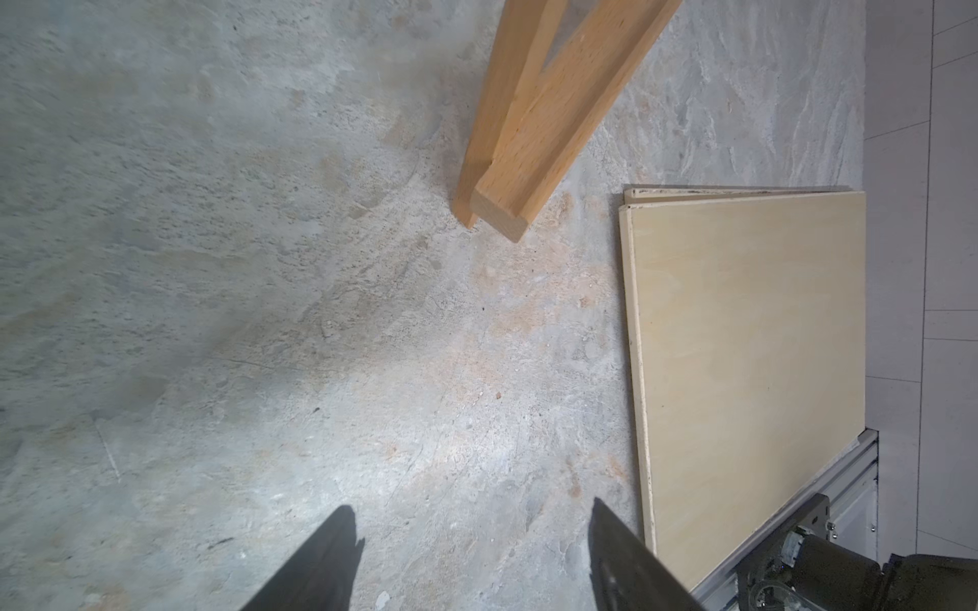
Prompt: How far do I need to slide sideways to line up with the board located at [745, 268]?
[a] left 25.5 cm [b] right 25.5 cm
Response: b

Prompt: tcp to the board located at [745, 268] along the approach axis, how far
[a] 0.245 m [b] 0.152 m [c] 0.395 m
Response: a

